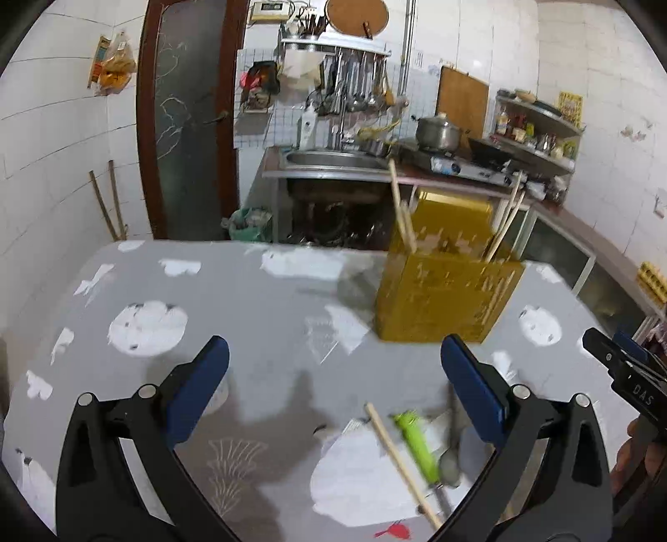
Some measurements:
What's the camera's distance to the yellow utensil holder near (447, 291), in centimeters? 25.0 cm
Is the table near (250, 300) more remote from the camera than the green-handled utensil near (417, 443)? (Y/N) Y
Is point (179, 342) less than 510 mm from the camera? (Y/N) Y
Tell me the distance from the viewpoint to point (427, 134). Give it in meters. 1.110 m
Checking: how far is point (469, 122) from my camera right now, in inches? 54.7 in
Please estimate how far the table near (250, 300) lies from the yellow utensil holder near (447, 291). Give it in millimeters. 241 mm
